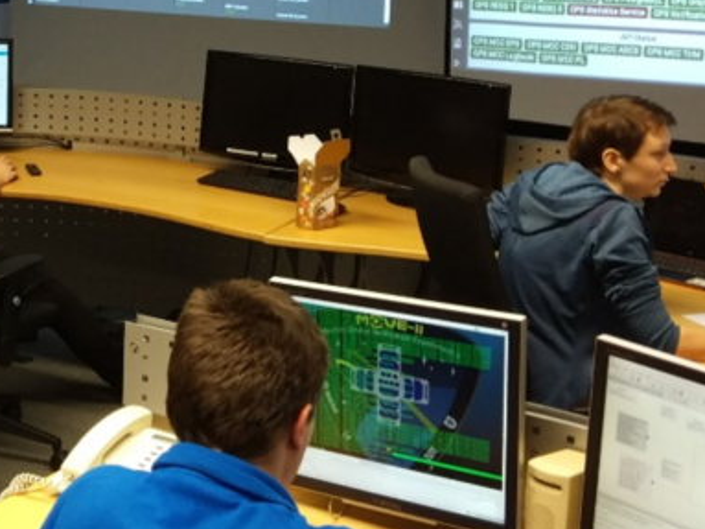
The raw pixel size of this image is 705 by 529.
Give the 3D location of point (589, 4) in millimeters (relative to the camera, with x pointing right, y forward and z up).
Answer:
(749, 4525, 818)

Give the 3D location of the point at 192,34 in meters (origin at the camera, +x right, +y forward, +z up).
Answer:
(-0.58, 5.19, 0.83)

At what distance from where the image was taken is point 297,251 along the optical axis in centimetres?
484

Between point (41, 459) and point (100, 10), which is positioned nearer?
point (41, 459)

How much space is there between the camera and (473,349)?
82.2 inches

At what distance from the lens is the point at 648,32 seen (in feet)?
14.6

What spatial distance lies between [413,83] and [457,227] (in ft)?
4.37

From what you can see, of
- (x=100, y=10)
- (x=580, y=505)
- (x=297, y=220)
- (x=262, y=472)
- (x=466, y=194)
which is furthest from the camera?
(x=100, y=10)

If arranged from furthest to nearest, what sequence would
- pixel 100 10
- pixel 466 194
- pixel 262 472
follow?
pixel 100 10 > pixel 466 194 > pixel 262 472

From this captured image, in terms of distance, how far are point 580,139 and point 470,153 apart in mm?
1093

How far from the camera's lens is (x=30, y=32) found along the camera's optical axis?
5392 millimetres

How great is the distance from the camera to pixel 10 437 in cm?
444

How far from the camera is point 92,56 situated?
5.34m

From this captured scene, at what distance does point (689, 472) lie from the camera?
75.0 inches

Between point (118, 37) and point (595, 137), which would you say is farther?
point (118, 37)

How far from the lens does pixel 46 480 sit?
2392 millimetres

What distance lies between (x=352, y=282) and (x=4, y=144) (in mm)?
1348

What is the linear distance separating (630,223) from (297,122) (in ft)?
6.07

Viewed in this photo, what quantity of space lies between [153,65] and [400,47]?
0.97m

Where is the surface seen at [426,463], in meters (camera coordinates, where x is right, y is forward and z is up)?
(0.11, 2.20, -0.31)

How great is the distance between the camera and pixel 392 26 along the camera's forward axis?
4914 mm

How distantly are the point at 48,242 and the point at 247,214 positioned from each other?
1.33 meters

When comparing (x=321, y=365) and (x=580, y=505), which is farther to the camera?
(x=580, y=505)
